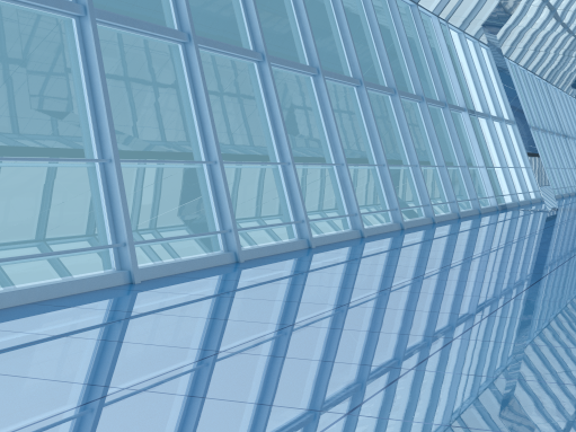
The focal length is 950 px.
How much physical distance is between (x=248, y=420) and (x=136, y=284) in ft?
14.0

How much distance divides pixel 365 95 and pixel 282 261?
609 cm

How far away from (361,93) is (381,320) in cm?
965

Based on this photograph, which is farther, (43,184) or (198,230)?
(43,184)

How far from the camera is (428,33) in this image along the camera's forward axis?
38.2 metres

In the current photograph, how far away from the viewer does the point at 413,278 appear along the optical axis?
30.0ft

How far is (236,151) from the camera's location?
33.9 meters

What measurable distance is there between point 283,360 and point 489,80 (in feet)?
63.2

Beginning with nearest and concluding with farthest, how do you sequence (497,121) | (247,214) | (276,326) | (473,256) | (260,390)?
1. (260,390)
2. (276,326)
3. (473,256)
4. (497,121)
5. (247,214)

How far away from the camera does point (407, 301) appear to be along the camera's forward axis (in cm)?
760

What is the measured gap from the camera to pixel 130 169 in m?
38.6

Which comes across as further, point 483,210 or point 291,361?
point 483,210

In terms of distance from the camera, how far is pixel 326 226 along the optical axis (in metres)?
31.1

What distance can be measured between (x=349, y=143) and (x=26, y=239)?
17704mm

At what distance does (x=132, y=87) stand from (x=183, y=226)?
6.33 meters

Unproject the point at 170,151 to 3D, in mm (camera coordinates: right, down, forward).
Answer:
(-4313, -2269, 36740)

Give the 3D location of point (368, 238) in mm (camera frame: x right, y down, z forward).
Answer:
(1071, 264, 13761)

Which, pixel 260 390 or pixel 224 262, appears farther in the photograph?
pixel 224 262

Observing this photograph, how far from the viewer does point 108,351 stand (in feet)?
18.1

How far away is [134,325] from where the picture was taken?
636cm

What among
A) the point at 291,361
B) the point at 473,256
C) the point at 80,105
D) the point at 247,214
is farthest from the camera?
the point at 80,105

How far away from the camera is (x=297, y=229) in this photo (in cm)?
1212

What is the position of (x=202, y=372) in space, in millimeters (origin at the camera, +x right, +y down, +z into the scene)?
(-399, 676, 5037)
